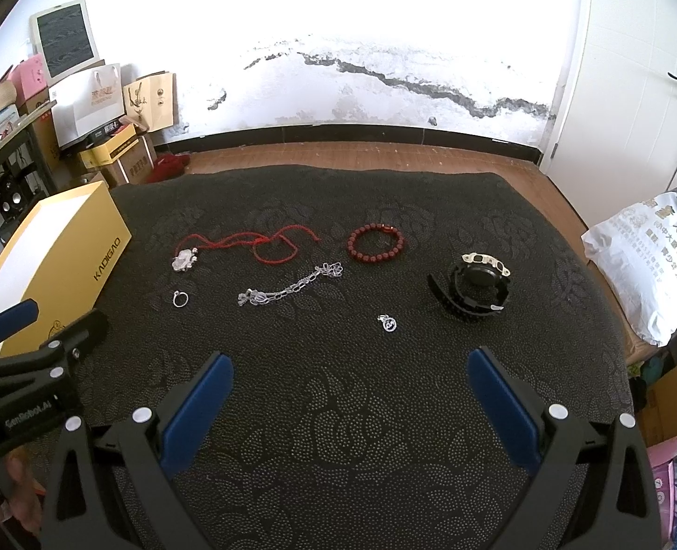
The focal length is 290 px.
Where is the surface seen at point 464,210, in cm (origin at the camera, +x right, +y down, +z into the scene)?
(18.1, -9.3, 37.8)

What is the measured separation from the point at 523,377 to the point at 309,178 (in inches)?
15.54

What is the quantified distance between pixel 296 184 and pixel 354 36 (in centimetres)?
121.1

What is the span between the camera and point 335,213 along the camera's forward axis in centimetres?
37.3

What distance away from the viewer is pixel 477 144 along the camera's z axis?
1429 mm

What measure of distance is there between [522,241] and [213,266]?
16.00 inches

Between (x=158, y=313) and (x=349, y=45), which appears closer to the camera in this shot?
(x=158, y=313)

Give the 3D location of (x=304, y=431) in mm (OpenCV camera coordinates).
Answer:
(-28, 124, 203)

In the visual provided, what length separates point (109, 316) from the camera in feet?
0.883

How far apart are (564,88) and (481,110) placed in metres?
0.587

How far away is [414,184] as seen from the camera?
1.372 ft

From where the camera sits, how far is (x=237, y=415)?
210 millimetres

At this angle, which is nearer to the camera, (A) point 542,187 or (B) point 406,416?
(B) point 406,416

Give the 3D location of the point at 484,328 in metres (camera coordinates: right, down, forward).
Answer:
(0.146, 0.054, 0.256)

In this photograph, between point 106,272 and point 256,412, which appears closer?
point 256,412

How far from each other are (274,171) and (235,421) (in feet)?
1.252

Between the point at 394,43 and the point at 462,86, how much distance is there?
1.427 ft

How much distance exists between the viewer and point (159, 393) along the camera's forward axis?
0.216m

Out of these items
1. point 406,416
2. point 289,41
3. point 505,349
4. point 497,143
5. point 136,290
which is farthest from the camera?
point 497,143

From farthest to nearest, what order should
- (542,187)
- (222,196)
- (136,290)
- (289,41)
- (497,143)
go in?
1. (497,143)
2. (542,187)
3. (289,41)
4. (222,196)
5. (136,290)

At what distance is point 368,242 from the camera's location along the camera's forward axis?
33.6 cm

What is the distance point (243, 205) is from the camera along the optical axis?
392mm

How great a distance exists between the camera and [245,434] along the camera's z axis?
19.9 cm
